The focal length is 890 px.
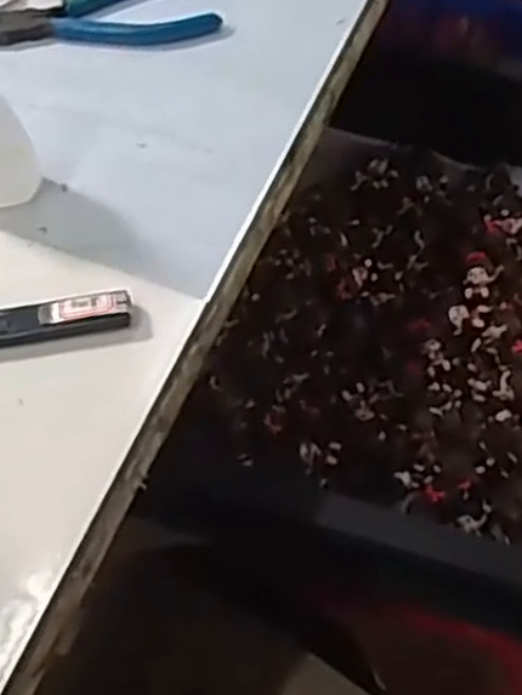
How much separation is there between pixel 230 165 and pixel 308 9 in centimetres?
11.1

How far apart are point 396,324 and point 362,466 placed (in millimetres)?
115

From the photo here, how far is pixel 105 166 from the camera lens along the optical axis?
409mm

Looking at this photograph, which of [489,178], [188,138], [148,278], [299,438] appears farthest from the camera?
[489,178]

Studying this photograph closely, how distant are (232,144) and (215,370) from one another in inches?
11.10

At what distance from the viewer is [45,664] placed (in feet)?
1.056

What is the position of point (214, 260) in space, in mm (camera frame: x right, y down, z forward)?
(-20, -38, 382)

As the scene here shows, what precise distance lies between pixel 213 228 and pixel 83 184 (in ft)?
0.217

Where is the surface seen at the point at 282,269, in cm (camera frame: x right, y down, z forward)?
(1.7, -6.2, 69.3)

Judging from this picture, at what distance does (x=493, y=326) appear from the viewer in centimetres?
63.4

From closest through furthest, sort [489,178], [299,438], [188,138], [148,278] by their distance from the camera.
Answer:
[148,278]
[188,138]
[299,438]
[489,178]

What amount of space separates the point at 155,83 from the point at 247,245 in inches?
4.10

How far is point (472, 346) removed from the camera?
650 millimetres

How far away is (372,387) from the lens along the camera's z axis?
2.108ft

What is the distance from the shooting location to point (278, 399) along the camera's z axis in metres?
0.654

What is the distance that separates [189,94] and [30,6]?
104mm

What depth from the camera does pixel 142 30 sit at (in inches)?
17.59

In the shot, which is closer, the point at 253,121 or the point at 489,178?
the point at 253,121

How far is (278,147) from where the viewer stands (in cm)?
41.1

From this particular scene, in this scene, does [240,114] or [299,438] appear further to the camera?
[299,438]

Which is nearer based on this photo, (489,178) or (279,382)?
(279,382)

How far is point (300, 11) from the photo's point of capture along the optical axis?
453 mm

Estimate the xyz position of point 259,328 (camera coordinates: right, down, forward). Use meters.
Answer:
(-0.001, -0.016, 0.677)
